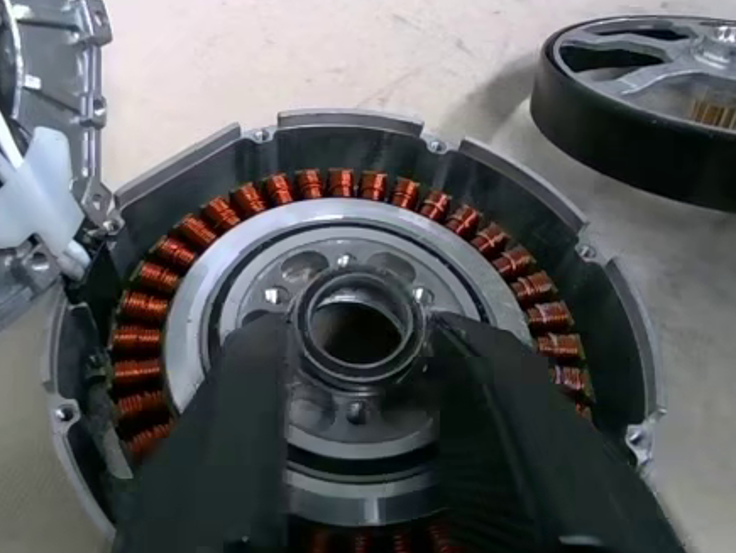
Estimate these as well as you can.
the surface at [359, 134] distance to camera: 13 cm
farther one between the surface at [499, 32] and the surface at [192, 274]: the surface at [499, 32]
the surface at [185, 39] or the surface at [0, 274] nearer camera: the surface at [0, 274]
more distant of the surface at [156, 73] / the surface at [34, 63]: the surface at [156, 73]
